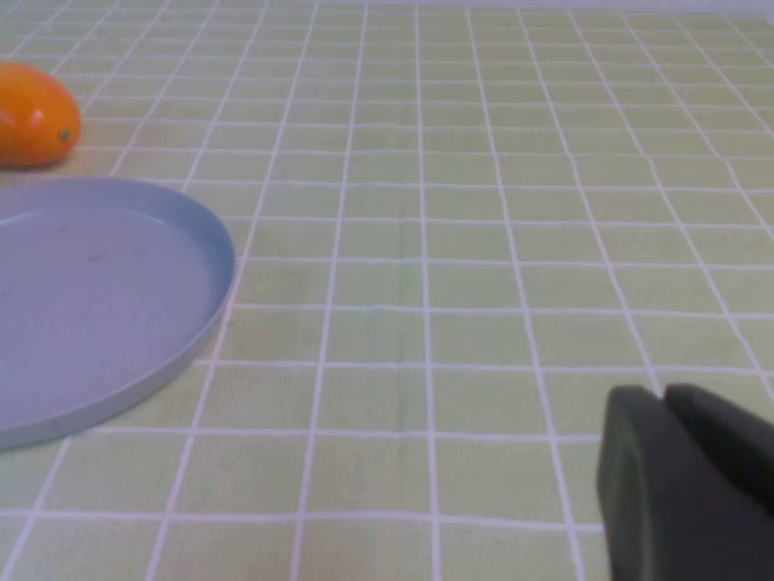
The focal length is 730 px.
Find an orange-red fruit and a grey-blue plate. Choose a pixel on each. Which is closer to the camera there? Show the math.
Orange-red fruit: at (34, 115), depth ≈ 47.8 cm
Grey-blue plate: at (85, 303), depth ≈ 39.3 cm
Depths: 39.3 < 47.8
Closer to the camera: grey-blue plate
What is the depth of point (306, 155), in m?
0.54
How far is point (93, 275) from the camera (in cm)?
41.3
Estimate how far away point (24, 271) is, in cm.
41.5
